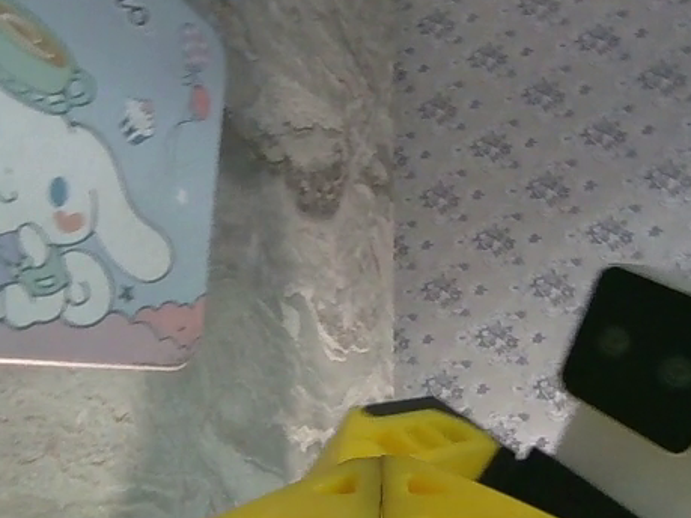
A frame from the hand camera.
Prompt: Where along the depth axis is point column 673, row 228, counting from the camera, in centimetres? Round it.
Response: 59 cm

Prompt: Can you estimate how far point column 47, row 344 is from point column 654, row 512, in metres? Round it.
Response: 0.15 m

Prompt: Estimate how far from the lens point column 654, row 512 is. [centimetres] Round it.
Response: 13 cm

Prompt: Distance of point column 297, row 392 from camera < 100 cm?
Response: Yes

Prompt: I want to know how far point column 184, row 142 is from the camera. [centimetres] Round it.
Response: 21 cm

